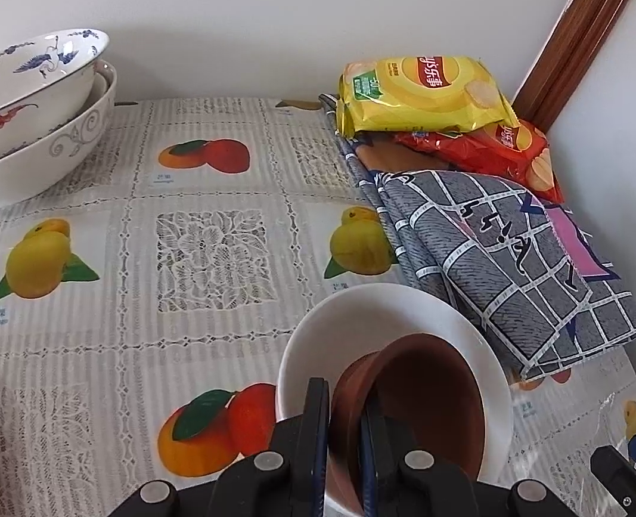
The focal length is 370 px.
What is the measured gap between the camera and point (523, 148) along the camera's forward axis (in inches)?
14.18

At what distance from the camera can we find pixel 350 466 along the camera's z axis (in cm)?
8.9

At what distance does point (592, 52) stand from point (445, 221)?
467mm

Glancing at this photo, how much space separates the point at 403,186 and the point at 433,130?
4.68 inches

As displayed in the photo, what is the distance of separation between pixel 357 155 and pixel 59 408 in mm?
328

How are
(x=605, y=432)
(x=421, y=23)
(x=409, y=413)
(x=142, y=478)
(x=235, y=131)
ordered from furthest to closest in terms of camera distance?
(x=421, y=23) > (x=235, y=131) > (x=605, y=432) > (x=142, y=478) > (x=409, y=413)

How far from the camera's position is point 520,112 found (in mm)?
519

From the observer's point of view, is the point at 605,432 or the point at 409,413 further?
the point at 605,432

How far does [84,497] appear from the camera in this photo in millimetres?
132

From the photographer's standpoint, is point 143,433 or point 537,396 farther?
point 537,396

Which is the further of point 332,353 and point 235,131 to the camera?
point 235,131

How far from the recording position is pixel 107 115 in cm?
25.1

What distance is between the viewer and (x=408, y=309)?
7.60 inches

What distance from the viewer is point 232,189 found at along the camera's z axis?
11.53 inches

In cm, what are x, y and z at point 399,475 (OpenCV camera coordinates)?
(1.7, 4.7, 6.9)

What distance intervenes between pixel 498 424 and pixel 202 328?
17.6 centimetres

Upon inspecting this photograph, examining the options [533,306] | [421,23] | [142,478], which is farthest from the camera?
[421,23]

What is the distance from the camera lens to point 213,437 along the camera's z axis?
0.174 metres

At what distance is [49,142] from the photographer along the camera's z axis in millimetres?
193

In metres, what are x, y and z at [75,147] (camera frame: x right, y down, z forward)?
(-0.181, -0.087, 0.223)

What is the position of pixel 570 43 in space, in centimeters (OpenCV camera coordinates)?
(37.6, -34.8, 39.4)

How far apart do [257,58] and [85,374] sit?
14.43 inches

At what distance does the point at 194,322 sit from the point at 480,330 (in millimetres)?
186
